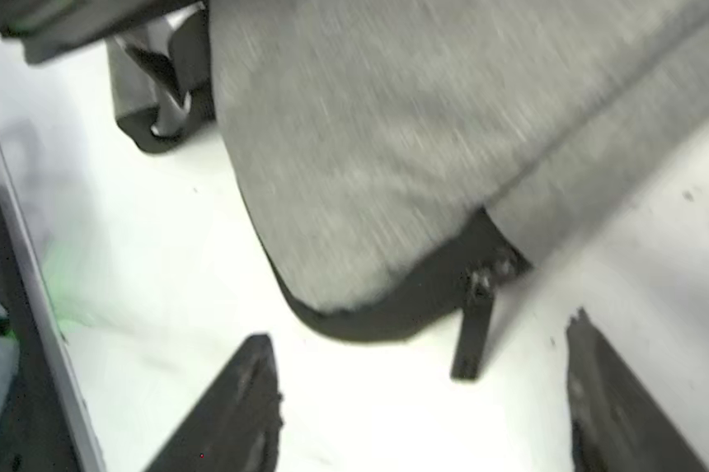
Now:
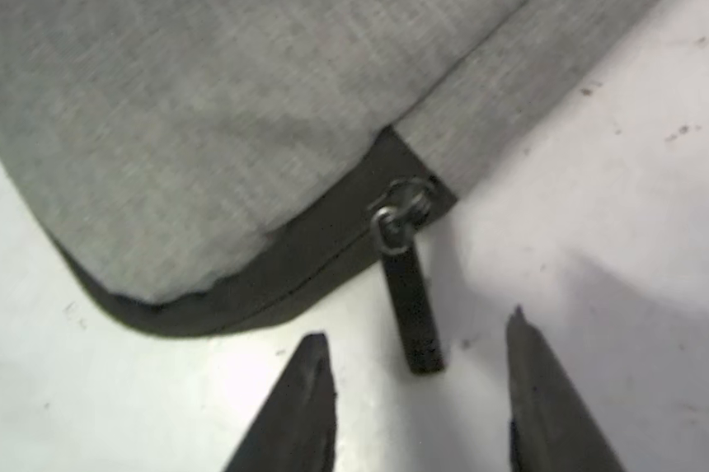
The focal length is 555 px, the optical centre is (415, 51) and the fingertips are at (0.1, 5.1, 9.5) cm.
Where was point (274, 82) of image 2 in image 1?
[404, 165]
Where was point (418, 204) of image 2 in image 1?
[503, 268]
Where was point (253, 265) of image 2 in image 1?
[380, 294]
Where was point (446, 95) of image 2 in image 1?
[523, 188]
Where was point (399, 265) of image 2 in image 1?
[476, 312]
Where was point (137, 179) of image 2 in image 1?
[316, 220]
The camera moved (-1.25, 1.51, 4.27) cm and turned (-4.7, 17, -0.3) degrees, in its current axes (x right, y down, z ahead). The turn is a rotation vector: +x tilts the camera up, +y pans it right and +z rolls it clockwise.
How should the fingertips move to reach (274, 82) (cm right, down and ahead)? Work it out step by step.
Same point in image 1: (404, 165)
Lens distortion: small, but non-square pixels can throw off triangulation
Estimated depth ≈ 10.6 cm
Right of the camera = (x − centre x) × depth / focal length = (274 − 415) × 10.6 / 555 = -2.7 cm
Down from the camera = (y − centre y) × depth / focal length = (82 − 51) × 10.6 / 555 = 0.6 cm
From the fingertips = (right, down, depth) − fingertips = (-2.7, 0.6, 10.6) − (0.1, 5.1, 9.5) = (-2.8, -4.5, 1.1) cm
Between the fingers? no
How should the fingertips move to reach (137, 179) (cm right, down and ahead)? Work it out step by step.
Same point in image 1: (316, 220)
Lens distortion: small
With the camera's turn undone = (316, 220) rotated by (4.7, -17, 0.3) degrees = (134, 185)
Disparity in y = 185 − 179 = 6 px, too small to triangulate
Estimated depth ≈ 10.9 cm
Right of the camera = (x − centre x) × depth / focal length = (137 − 415) × 10.9 / 555 = -5.5 cm
Down from the camera = (y − centre y) × depth / focal length = (179 − 51) × 10.9 / 555 = 2.5 cm
From the fingertips = (right, down, depth) − fingertips = (-5.5, 2.5, 10.9) − (0.1, 5.1, 9.5) = (-5.6, -2.6, 1.4) cm
Between the fingers? no
